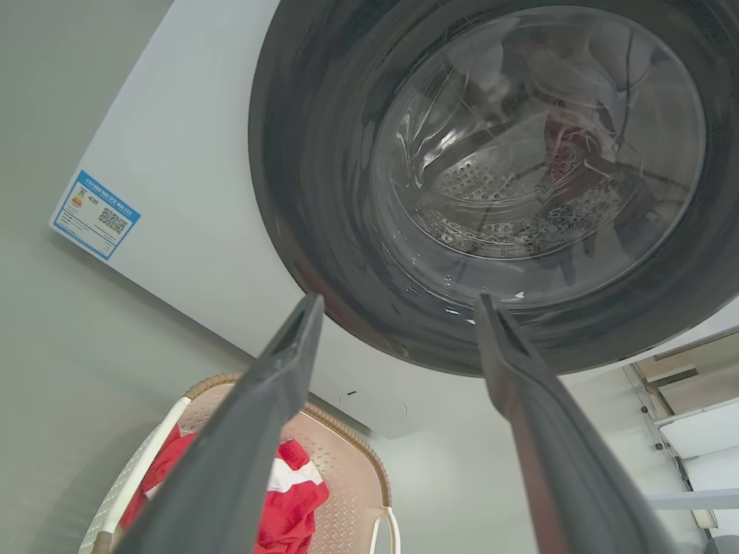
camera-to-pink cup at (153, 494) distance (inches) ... Pink cup not visible.
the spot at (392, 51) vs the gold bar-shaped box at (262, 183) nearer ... Not visible.
the basket at (356, 476) observed depth (inches) ... 19.6
